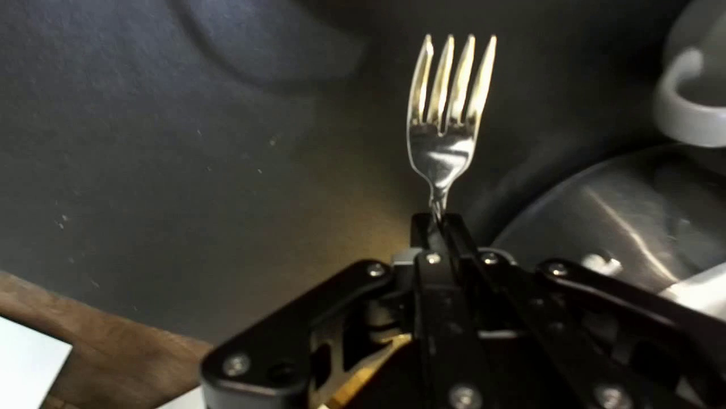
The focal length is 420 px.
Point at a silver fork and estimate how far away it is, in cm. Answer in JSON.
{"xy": [442, 137], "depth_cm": 16.0}
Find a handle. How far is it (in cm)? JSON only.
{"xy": [689, 121], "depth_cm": 17.0}
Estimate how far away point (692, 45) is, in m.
0.208
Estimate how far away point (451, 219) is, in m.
0.161
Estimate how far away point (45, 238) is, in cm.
24.5
